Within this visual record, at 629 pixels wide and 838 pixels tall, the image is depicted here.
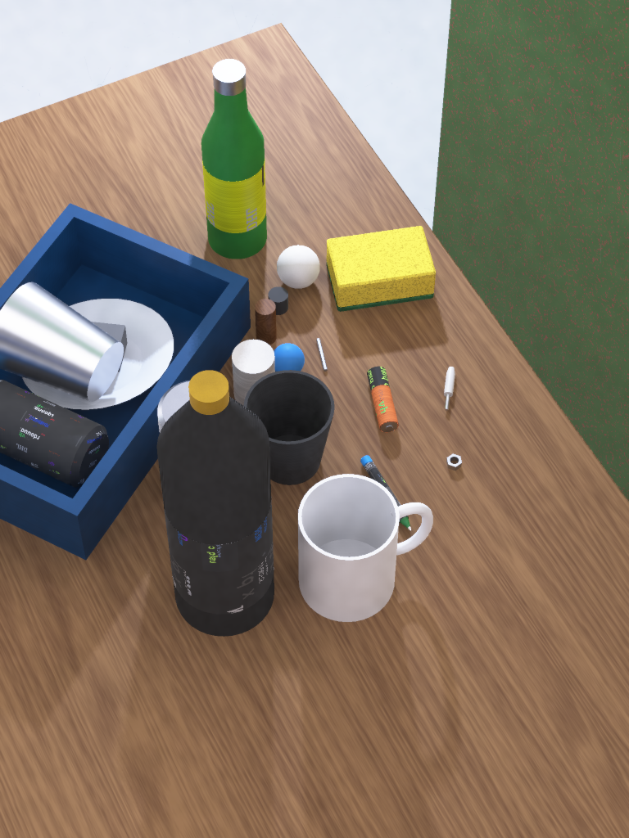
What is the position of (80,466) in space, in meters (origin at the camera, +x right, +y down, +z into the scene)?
(-0.209, 0.043, 1.635)

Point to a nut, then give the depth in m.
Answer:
[454,458], 1.694 m

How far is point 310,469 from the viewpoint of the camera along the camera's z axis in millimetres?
1666

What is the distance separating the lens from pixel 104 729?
154.0cm

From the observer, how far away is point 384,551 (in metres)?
1.525

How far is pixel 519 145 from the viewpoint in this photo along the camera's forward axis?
7.019 ft

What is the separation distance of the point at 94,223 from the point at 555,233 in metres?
0.625

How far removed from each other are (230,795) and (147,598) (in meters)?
0.201

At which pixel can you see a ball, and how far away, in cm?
(298, 267), 178.1 cm

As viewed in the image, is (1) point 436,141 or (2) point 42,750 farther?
(1) point 436,141

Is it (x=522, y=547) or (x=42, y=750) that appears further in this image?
(x=522, y=547)

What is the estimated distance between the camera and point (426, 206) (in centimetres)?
304.0

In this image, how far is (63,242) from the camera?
5.808 ft

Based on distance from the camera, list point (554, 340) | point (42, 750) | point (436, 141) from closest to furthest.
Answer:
point (42, 750), point (554, 340), point (436, 141)

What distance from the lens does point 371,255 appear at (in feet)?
5.860

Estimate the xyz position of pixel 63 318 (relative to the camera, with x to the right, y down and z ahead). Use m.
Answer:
(-0.228, -0.091, 1.657)

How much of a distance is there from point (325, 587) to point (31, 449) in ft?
0.987

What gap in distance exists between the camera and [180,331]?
1780 mm

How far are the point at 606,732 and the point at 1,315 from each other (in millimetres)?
649
